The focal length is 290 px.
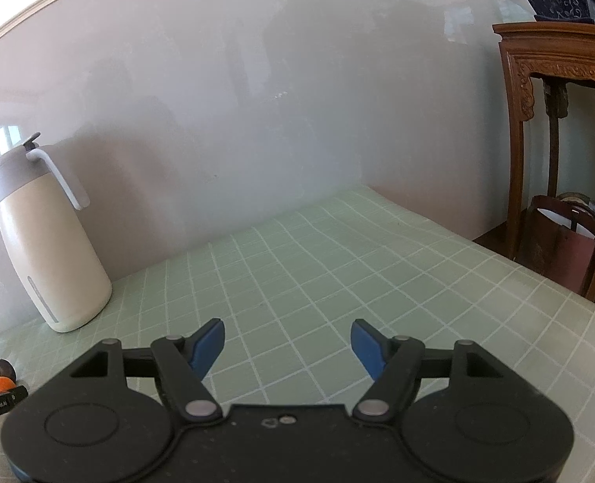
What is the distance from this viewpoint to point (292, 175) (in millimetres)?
510

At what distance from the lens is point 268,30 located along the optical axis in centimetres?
40.5

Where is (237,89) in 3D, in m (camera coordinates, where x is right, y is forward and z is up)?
(-0.095, 0.427, 0.250)

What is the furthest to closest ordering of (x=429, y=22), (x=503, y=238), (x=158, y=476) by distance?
1. (x=503, y=238)
2. (x=429, y=22)
3. (x=158, y=476)

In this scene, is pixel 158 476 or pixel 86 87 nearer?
pixel 158 476

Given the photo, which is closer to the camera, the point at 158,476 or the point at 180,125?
the point at 158,476

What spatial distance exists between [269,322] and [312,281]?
2.74 inches

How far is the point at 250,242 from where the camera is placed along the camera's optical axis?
17.04 inches

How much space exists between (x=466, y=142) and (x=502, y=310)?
0.590 metres

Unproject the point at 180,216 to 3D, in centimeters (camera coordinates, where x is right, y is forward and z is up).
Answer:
(-19.6, 46.4, 4.3)

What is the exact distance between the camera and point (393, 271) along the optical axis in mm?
297

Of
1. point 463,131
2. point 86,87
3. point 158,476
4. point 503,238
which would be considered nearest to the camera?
point 158,476

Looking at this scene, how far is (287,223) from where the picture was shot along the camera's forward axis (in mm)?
464

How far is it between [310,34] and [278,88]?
126 millimetres

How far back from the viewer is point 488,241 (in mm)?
756

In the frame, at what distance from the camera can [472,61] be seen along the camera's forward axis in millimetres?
563

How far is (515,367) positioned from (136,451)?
227 millimetres

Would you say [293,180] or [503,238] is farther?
[503,238]

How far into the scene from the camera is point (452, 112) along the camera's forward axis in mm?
587

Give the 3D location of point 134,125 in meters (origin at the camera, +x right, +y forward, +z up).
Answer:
(-0.257, 0.388, 0.188)

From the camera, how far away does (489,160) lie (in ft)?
2.249

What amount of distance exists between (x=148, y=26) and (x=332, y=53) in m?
0.326

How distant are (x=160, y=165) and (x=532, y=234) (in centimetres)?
83.0
